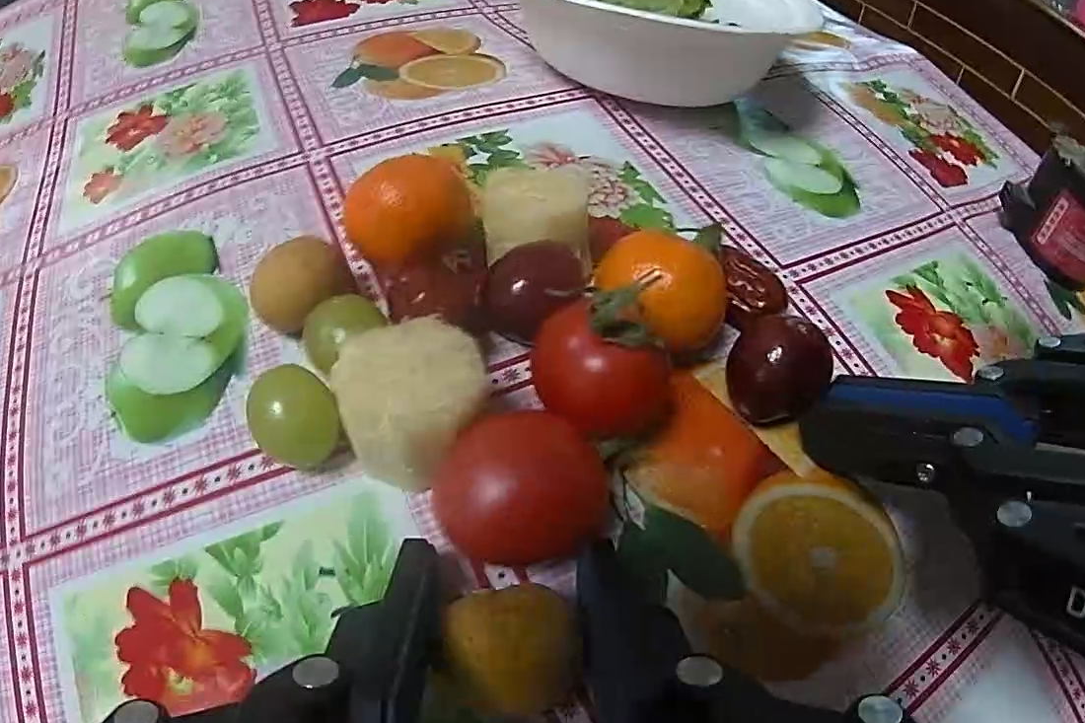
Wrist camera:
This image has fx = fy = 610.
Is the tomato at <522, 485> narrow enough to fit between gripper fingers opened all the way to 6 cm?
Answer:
Yes
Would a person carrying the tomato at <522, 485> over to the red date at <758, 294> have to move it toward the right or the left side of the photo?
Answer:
Right
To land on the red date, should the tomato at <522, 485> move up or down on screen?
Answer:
Up
